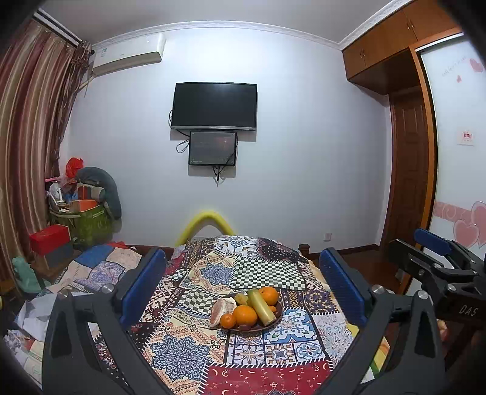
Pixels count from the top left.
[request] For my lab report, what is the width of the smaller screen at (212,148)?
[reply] 15 in
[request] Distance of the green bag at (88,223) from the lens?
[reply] 44 in
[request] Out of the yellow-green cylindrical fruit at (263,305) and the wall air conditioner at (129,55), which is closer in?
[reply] the yellow-green cylindrical fruit
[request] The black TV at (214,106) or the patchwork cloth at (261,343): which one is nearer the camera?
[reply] the patchwork cloth
